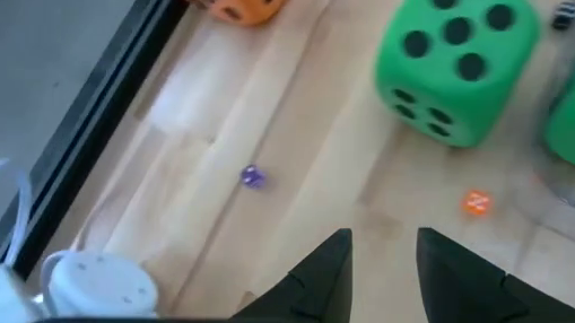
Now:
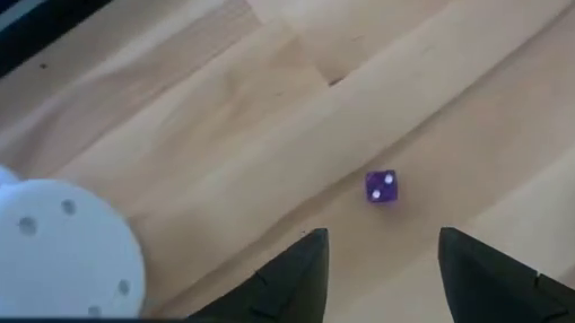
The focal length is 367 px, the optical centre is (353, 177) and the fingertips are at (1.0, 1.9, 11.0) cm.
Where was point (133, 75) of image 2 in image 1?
[119, 191]
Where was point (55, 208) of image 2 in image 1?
[95, 261]
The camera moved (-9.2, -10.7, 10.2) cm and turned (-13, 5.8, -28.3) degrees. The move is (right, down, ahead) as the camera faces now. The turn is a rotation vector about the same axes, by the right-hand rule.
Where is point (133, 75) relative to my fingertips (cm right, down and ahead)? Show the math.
In image 1: (119, 191)
Lens distortion: small
Without the rotation = (119, 191) rotated by (13, -5.8, 28.3) degrees = (95, -31)
Shift in y = -31 - 75 = -106 px
Pixels from centre = -31 - 177 = -208 px
Depth = (focal length × move down - pixels from centre × move ahead) / shift = (367 × (-10.7) - (-208) × 10.2) / (-106) = (-3926.9 - (-2121.6)) / (-106) = -1805.3 / (-106) = 17.0 cm
Right of the camera ≈ -10.3 cm
Down from the camera ≈ -4.8 cm
From the fingertips = (right, down, depth) - fingertips = (-10.3, -4.8, 17.0) - (1.0, 1.9, 11.0) = (-11.3, -6.7, 6.0) cm
Is that point where the fingertips would close? no
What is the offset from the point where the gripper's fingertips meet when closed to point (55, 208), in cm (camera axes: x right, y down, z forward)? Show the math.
In image 1: (95, 261)
Lens distortion: small
Without the rotation = (95, 261) rotated by (13, -5.8, 28.3) degrees = (43, 29)
Shift in y = 29 - 208 = -179 px
Pixels from centre = 29 - 177 = -148 px
Depth = (focal length × move down - pixels from centre × move ahead) / shift = (367 × (-10.7) - (-148) × 10.2) / (-179) = (-3926.9 - (-1509.6)) / (-179) = -2417.3 / (-179) = 13.5 cm
Right of the camera ≈ -11.1 cm
Down from the camera ≈ 1.2 cm
From the fingertips = (right, down, depth) - fingertips = (-11.1, 1.2, 13.5) - (1.0, 1.9, 11.0) = (-12.1, -0.7, 2.5) cm
Is that point where the fingertips would close? no
